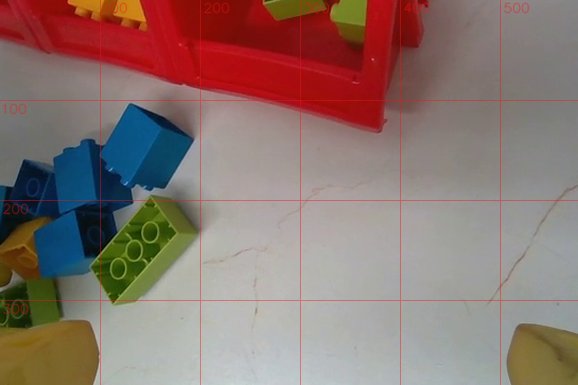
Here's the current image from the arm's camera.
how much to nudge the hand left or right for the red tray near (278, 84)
1.2 centimeters to the left.
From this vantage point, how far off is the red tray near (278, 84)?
20.6 centimeters.
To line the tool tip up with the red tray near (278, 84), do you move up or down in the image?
Up.
